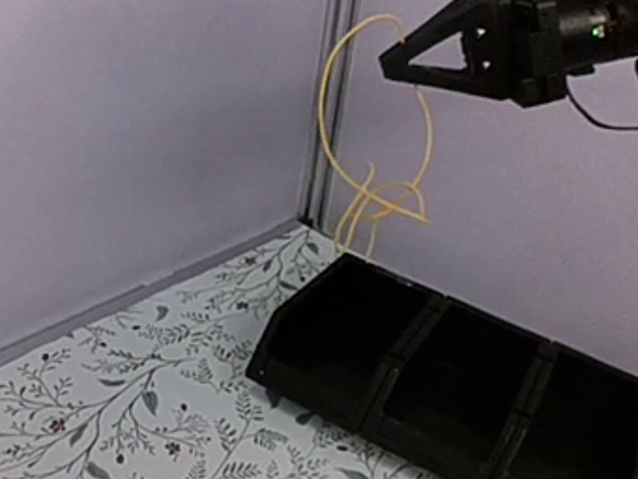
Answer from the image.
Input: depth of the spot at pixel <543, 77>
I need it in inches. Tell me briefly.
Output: It's about 14.2 in away.
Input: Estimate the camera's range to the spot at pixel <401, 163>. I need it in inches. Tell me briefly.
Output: I'd say 32.8 in.
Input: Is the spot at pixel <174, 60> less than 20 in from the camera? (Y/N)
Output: N
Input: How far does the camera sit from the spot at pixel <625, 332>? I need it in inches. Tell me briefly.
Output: Close to 27.6 in.
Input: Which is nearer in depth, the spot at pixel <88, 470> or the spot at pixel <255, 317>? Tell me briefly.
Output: Going with the spot at pixel <88, 470>.
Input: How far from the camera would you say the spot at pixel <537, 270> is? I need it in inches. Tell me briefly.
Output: That's 29.7 in.
